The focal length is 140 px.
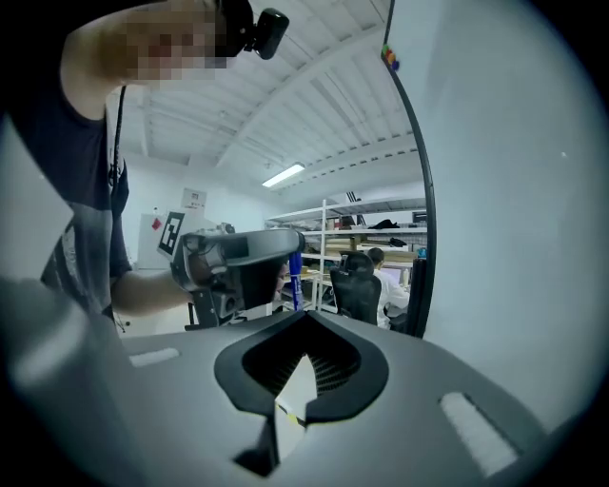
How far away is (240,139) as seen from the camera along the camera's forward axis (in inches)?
68.16

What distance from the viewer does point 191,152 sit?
2.114 meters

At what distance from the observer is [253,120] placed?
1.408 meters

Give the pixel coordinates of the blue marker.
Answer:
(293, 284)

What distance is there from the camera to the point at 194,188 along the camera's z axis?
2.239m

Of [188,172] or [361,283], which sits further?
[188,172]

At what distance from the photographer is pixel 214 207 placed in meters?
2.560

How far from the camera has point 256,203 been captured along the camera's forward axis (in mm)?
3360

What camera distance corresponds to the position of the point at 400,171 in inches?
82.02

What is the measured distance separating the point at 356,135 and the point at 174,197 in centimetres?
322.7

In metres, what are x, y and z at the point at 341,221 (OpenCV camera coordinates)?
(0.575, -0.321, 2.256)

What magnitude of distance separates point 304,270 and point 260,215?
204.7cm

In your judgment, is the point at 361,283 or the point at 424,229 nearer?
the point at 361,283

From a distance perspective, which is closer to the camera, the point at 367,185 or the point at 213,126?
the point at 213,126

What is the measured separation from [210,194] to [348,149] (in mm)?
2698

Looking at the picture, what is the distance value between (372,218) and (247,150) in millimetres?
4279

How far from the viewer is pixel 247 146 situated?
2115 mm

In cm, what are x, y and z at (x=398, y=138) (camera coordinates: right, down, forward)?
(137.3, -152.0, 164.3)
